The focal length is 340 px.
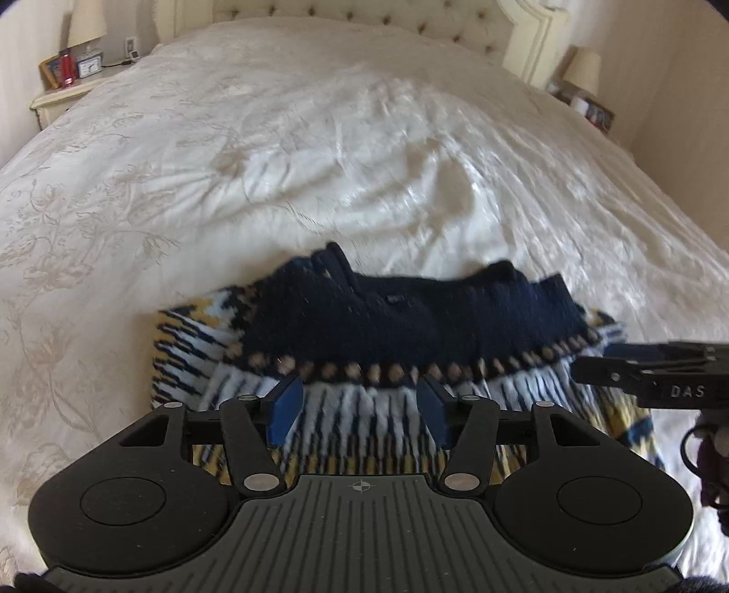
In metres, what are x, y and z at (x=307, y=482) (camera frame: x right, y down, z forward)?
(-0.011, 0.036, 0.061)

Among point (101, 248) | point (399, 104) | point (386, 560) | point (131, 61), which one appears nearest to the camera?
point (386, 560)

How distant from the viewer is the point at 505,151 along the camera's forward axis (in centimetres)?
57.8

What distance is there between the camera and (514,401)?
22.5 cm

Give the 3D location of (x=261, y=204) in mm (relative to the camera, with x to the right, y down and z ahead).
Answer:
(-100, -101, 321)

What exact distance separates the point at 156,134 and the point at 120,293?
0.309 m

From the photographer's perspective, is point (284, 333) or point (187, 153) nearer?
point (284, 333)

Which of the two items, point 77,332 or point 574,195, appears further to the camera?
point 574,195

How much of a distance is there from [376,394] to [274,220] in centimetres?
19.2

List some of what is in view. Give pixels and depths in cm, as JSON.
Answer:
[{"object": "patterned sweater", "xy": [365, 329], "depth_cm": 24.0}, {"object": "bed", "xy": [319, 159], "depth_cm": 40.5}]

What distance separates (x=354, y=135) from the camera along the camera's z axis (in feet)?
1.547

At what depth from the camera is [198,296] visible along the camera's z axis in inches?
9.48

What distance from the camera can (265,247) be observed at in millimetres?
287

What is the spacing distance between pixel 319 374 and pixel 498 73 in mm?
1389

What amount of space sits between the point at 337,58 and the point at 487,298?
882mm

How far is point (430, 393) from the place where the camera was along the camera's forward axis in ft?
0.390

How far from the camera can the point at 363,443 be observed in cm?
19.4

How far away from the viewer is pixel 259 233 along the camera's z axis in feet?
0.971
